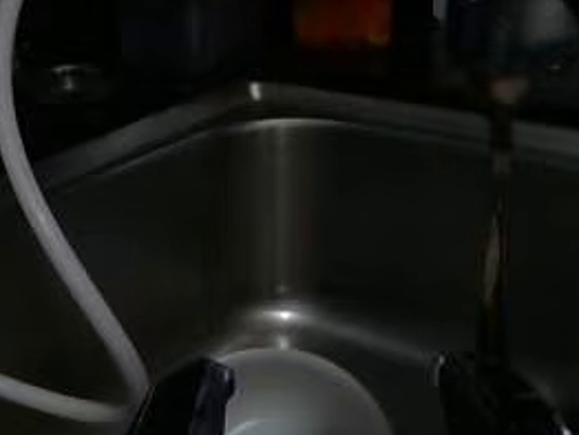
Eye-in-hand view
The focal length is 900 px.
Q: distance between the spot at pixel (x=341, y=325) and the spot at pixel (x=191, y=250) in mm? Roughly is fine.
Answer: The real-world distance between the spot at pixel (x=341, y=325) and the spot at pixel (x=191, y=250) is approximately 136mm.
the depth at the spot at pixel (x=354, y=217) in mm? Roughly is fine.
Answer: The depth at the spot at pixel (x=354, y=217) is 678mm.
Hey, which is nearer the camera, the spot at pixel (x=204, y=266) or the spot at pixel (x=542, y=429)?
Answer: Checking the spot at pixel (x=204, y=266) against the spot at pixel (x=542, y=429), the one with less depth is the spot at pixel (x=542, y=429).
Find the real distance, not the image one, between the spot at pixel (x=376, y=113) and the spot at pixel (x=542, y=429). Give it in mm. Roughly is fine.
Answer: The real-world distance between the spot at pixel (x=376, y=113) and the spot at pixel (x=542, y=429) is approximately 596mm.
